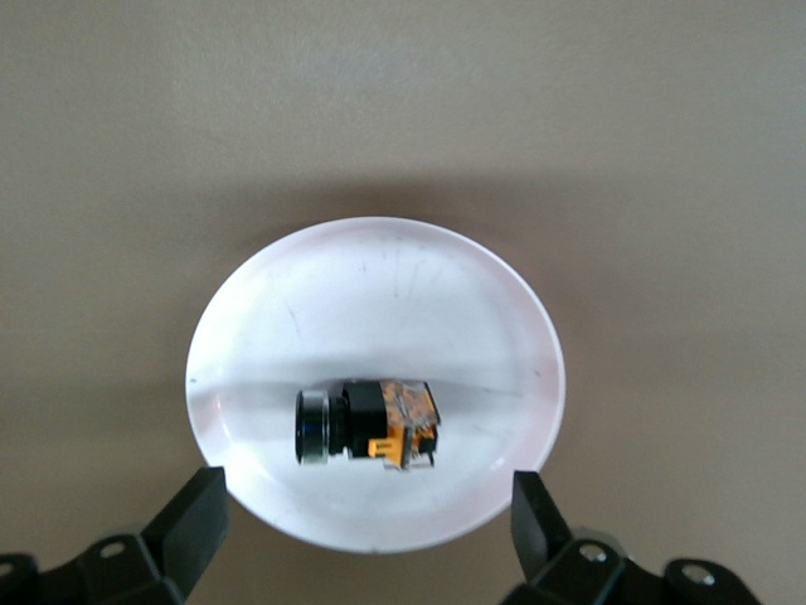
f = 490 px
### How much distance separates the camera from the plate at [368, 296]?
Approximately 0.240 m.

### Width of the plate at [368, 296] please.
Approximately 0.184 m.

